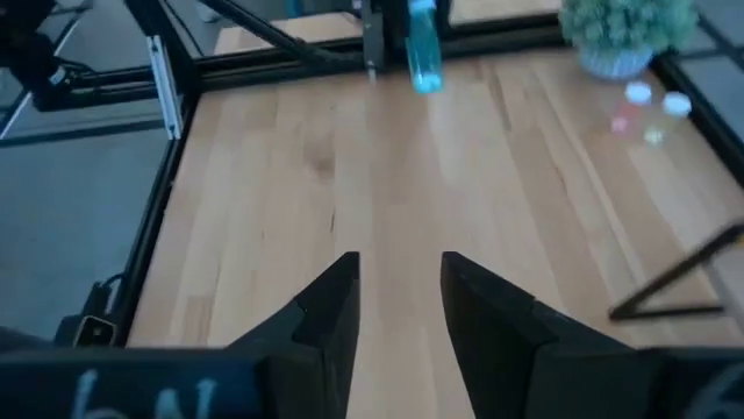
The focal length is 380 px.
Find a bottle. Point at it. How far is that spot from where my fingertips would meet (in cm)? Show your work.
Where the fingertips would meet: at (406, 272), depth ≈ 10.9 cm
Bottle: at (675, 105), depth ≈ 43.0 cm
Forward = object depth − fingertip depth = 43.0 − 10.9 = 32.1 cm
Right of the fingertips ≈ 34.6 cm
Down from the fingertips ≈ -13.9 cm
Total distance = √(forward² + right² + down²) = √(32.1² + 34.6² + (-13.9)²) = 49.2 cm
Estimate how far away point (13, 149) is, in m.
1.657
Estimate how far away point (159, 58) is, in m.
0.555
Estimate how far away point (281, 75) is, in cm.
62.4
